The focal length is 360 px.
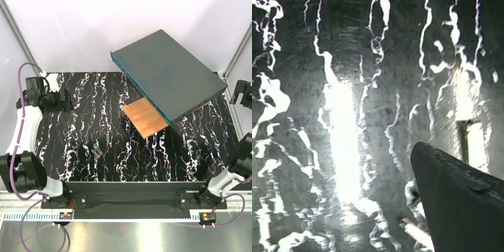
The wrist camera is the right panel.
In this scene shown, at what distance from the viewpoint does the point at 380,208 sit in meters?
0.365

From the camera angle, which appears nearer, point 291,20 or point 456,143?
point 291,20

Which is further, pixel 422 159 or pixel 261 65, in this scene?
pixel 261 65

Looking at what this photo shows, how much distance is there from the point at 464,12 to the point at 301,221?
0.254m

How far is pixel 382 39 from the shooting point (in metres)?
0.334

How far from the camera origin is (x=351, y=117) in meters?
0.338

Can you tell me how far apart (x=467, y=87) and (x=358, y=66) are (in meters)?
0.114

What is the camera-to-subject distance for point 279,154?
0.322 meters

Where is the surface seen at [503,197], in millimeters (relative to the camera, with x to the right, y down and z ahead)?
(31, 18, 97)

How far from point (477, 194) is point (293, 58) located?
9.70 inches

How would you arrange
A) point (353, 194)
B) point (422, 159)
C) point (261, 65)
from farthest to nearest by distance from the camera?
1. point (353, 194)
2. point (261, 65)
3. point (422, 159)

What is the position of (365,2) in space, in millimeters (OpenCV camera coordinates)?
(-11, -112, 323)

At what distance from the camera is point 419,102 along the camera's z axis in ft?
1.174

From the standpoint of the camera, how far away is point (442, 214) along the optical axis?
12.2 cm

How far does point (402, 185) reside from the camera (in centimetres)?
36.8

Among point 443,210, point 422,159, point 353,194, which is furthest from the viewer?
point 353,194

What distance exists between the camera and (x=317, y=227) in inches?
13.66

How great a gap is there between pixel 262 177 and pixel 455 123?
196mm

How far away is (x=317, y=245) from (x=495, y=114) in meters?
0.221

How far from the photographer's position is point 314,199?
34.1cm

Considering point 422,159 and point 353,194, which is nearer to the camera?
point 422,159

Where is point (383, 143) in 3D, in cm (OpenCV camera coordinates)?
(0.4, 1.7, 35.3)

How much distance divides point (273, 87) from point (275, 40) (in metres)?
0.042
